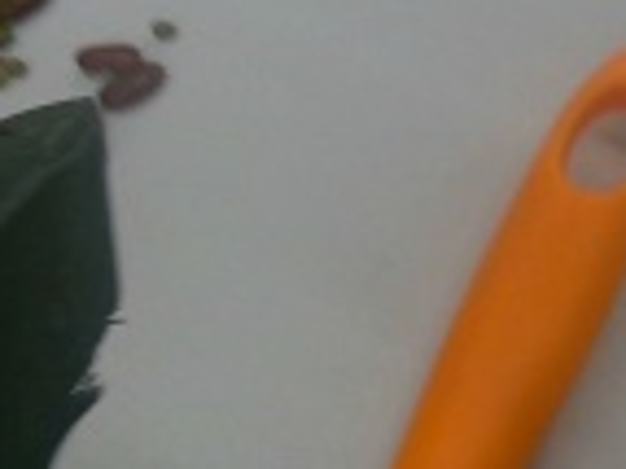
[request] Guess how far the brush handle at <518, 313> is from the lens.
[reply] 16 centimeters
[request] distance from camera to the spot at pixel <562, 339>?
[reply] 16 centimeters
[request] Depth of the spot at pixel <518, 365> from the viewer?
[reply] 16 centimeters
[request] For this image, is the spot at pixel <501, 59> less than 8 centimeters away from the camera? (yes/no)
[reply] no
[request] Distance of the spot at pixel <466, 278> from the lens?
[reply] 19 centimeters
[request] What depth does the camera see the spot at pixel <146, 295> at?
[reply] 20 centimeters
